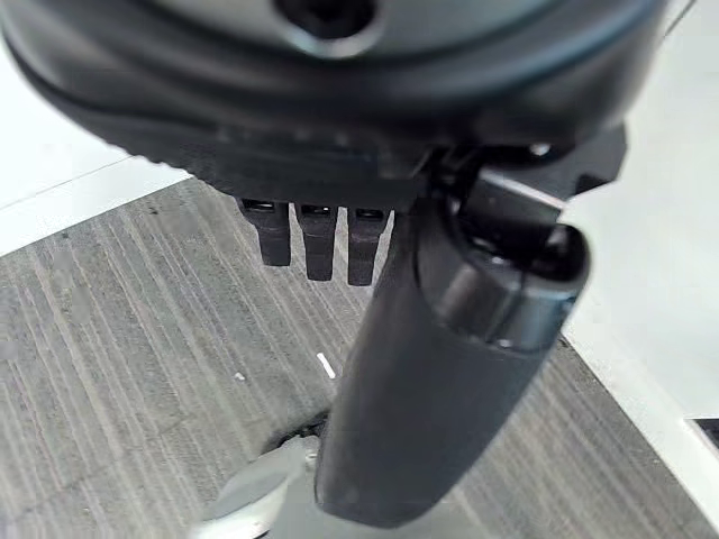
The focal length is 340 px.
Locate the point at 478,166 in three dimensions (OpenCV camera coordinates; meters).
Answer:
(0.017, -0.019, 0.056)

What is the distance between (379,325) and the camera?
71 millimetres

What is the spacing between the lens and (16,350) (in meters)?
0.533

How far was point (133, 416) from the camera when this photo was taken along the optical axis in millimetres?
529

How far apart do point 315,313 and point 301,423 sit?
18.6 centimetres

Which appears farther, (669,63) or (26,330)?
(26,330)

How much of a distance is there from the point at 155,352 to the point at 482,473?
22.16 inches

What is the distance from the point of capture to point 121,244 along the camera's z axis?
61.5 cm

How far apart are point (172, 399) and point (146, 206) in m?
0.361

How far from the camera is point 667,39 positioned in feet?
1.069

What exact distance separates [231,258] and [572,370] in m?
0.643

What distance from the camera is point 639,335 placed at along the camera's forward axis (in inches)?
21.95

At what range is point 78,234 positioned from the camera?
60.9 centimetres

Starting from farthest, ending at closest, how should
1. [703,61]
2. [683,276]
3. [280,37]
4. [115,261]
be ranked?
[115,261]
[683,276]
[703,61]
[280,37]

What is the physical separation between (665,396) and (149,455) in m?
0.834

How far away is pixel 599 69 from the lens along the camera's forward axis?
0.138 feet

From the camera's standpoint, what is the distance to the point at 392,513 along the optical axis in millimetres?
90

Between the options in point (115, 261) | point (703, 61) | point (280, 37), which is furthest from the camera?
point (115, 261)

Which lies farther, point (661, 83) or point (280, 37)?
point (661, 83)

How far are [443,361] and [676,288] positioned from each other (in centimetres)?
55.6

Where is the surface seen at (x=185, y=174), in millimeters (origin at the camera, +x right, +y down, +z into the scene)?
(-371, -212, 670)

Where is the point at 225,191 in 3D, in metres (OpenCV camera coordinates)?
(-0.036, -0.022, 0.082)

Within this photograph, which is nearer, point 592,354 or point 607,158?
point 607,158
